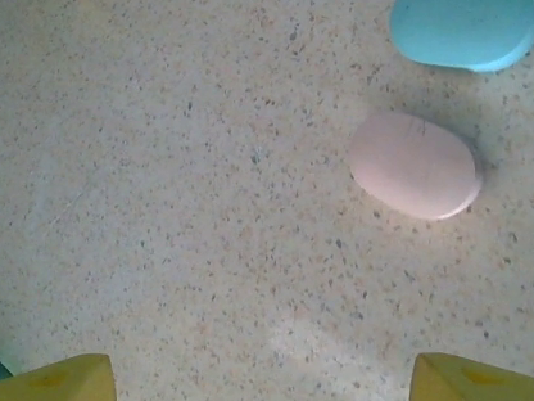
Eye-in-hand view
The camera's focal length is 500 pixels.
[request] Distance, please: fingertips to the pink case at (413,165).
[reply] 14.9 centimeters
